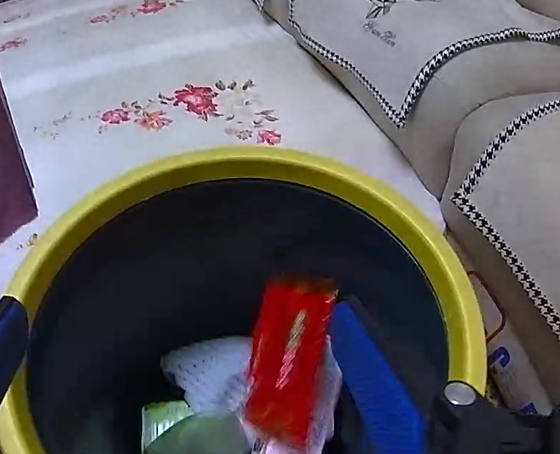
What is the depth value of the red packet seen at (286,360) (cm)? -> 23.0 cm.
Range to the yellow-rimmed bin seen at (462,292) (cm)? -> 20.0 cm.
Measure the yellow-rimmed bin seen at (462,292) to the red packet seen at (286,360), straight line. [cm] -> 9.7 cm.
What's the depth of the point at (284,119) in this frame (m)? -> 1.030 m.
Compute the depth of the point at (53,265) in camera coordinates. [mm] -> 207 mm.
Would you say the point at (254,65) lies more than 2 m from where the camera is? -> No.
